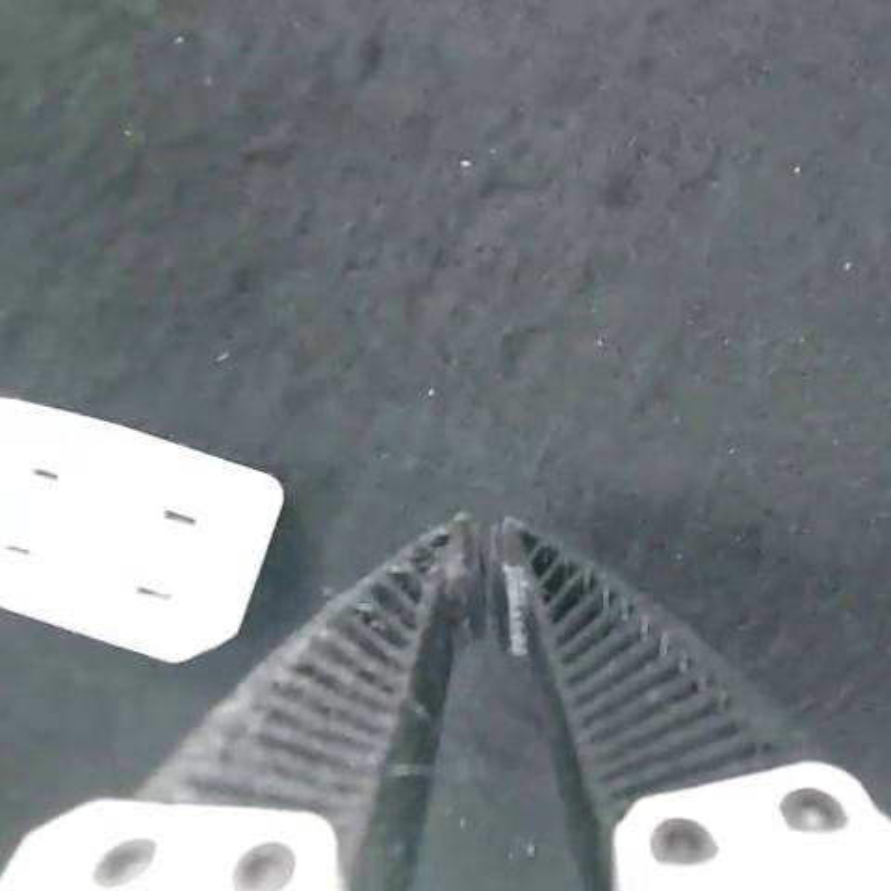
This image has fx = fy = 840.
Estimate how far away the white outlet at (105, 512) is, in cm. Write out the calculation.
True size ≈ 3.2 cm
Edges: (68, 629), (133, 429)
Apparent size = √((133 - 68)² + (629 - 429)²) = 210 px
Depth = focal length · true size / apparent size = 840 · 3.2 / 210 = 12.8 cm
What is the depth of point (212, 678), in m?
0.14
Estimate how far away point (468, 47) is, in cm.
15.0
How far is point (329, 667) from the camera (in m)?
0.10
